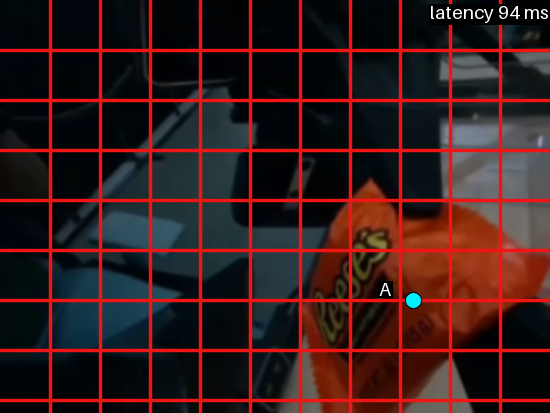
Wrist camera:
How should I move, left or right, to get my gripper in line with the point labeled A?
Right
